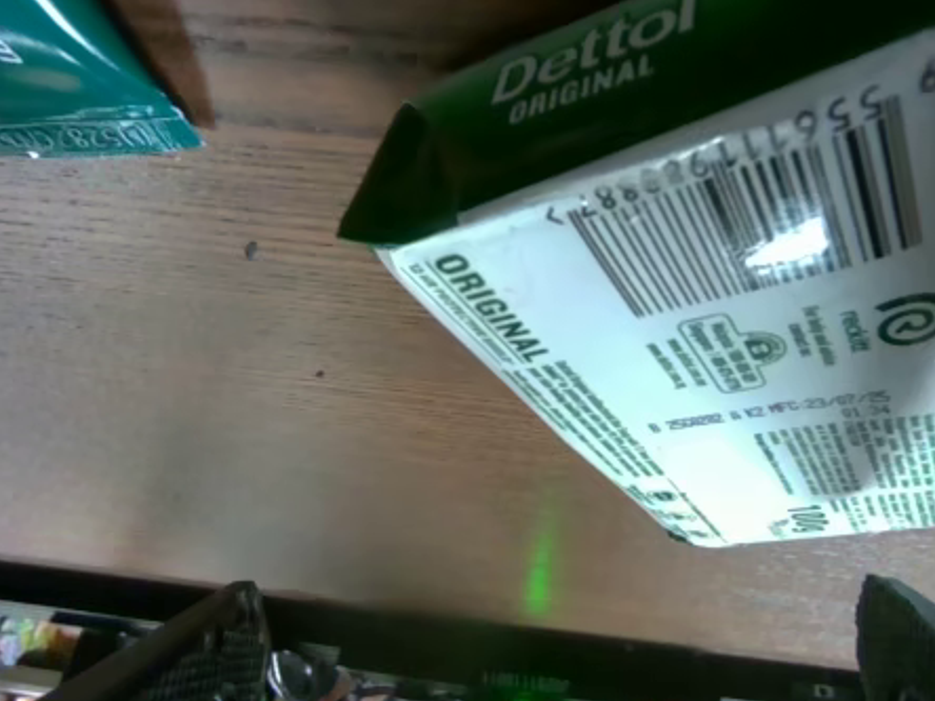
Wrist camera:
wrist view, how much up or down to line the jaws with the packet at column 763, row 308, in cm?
Up by 5.0cm

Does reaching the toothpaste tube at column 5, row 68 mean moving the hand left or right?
Left

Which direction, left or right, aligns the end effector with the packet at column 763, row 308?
Right

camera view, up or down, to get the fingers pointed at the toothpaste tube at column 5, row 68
Up

